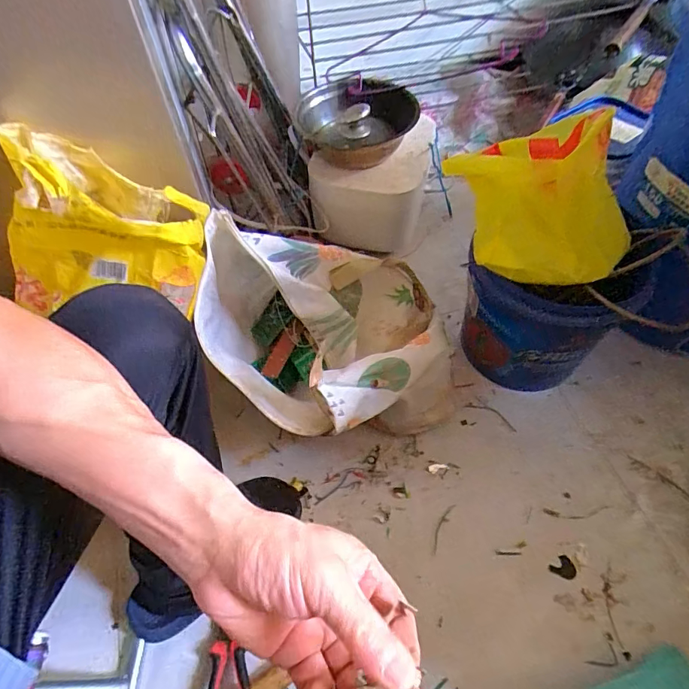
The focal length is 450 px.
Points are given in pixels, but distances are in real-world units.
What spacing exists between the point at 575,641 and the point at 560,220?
1.843ft

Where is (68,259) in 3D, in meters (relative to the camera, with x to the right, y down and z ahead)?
(-0.327, -0.101, 0.527)

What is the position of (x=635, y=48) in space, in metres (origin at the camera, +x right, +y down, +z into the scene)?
(0.662, -0.674, 1.016)

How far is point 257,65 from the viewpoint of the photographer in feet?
3.04

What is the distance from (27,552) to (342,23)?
111.1 centimetres

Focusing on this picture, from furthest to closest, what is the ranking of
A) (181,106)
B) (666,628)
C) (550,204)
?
(181,106)
(666,628)
(550,204)

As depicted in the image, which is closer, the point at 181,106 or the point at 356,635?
the point at 356,635

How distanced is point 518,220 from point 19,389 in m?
0.56

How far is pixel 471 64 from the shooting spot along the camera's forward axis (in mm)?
1188

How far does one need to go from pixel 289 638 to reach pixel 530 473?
1.899 feet

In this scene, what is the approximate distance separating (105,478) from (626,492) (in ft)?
2.45

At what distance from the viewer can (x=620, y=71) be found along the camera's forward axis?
104.8cm

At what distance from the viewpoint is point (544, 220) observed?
556 millimetres

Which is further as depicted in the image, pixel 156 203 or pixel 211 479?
pixel 156 203

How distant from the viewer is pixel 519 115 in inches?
48.12

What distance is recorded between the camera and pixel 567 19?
1083mm

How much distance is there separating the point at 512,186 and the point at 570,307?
0.19m

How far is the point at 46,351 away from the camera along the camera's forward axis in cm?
29.2

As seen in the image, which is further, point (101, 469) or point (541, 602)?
point (541, 602)

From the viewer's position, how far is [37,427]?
10.76 inches

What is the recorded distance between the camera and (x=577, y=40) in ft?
3.62

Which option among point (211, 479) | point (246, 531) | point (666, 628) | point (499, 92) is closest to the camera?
point (246, 531)

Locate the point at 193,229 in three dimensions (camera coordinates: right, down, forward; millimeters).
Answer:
(-179, -137, 530)
